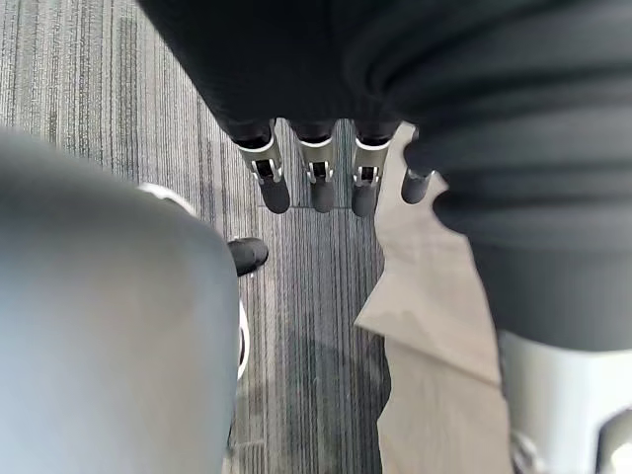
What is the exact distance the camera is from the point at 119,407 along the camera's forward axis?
12.0cm

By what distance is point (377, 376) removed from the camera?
2.127ft

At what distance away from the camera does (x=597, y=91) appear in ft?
0.13

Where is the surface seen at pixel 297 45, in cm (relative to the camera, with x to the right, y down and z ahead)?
(-0.6, -4.2, 6.3)

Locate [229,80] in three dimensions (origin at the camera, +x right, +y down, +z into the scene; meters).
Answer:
(-0.024, -0.041, 0.075)

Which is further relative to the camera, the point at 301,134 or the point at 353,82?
the point at 301,134

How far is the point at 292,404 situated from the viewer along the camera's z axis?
0.61m

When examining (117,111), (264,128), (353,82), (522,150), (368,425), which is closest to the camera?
(522,150)

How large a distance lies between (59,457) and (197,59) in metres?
0.13

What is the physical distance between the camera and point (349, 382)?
63.5cm

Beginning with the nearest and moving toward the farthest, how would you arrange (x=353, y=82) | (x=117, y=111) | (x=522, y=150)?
1. (x=522, y=150)
2. (x=353, y=82)
3. (x=117, y=111)

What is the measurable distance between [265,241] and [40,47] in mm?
528

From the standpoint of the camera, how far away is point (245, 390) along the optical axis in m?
0.59

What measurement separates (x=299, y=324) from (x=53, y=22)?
28.60 inches

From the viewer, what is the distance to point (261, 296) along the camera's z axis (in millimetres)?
597

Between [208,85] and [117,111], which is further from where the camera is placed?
[117,111]

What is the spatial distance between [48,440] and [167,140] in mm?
578

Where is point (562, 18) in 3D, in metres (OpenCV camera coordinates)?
(0.031, -0.029, 0.038)

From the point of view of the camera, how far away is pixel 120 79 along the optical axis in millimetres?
555

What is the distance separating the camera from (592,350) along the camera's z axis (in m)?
0.05

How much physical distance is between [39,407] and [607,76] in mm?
163

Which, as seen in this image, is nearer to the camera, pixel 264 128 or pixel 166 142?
pixel 264 128
